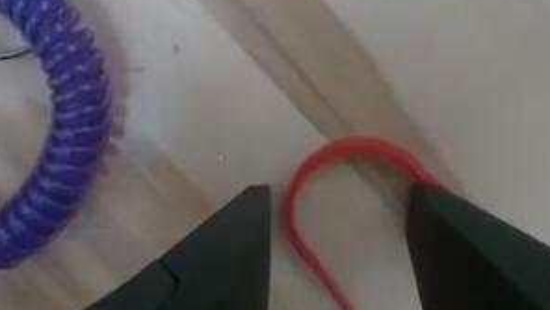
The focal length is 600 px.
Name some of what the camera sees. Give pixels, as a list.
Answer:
- thin red rubber band (350, 160)

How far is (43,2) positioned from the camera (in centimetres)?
9.2

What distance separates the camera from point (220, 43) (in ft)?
0.313

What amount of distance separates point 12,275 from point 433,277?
7.2 cm

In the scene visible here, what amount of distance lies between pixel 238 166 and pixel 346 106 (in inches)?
0.80

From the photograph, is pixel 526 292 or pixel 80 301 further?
pixel 80 301

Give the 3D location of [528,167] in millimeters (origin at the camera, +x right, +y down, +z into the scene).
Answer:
(42, 2, 98)

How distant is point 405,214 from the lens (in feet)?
0.333

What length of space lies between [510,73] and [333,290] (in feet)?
0.154

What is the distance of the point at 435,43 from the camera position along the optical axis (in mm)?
94

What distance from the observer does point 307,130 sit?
9.8 cm

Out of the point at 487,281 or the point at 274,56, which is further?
the point at 274,56

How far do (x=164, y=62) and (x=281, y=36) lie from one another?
1.9 cm

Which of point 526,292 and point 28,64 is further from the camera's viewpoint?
point 28,64

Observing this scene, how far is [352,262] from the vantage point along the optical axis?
10.4cm

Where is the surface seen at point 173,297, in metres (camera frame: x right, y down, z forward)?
(-0.011, 0.015, 0.066)

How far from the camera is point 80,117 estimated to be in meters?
0.096

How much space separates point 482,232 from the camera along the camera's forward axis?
0.276 ft
